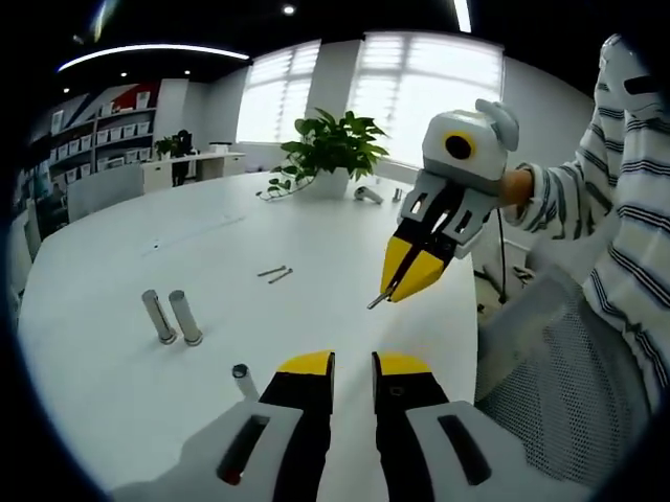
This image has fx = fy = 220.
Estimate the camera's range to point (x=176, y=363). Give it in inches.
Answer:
6.3 inches.
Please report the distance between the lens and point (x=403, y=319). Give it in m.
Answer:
0.302 meters.
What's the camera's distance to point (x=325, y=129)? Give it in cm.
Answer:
76.4 centimeters.
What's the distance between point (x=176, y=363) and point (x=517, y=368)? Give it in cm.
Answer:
41.1 centimeters.
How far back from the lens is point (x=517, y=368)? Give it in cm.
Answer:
20.2 centimeters.
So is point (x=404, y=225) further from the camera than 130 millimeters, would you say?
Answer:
Yes.
